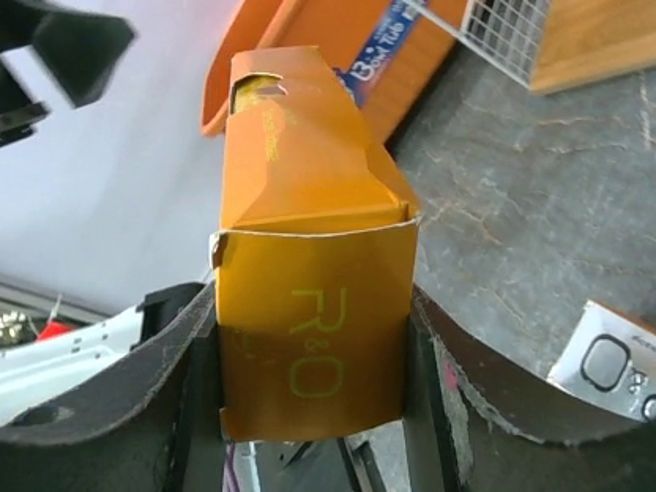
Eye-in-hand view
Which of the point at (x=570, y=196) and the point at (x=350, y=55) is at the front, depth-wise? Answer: the point at (x=570, y=196)
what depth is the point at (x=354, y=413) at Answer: 12.7 centimetres
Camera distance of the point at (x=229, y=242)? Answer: 11.1 centimetres
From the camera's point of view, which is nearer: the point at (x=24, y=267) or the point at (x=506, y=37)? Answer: the point at (x=506, y=37)
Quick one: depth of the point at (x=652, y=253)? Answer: 33.7 centimetres
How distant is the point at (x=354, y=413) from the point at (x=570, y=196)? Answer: 31.7 centimetres
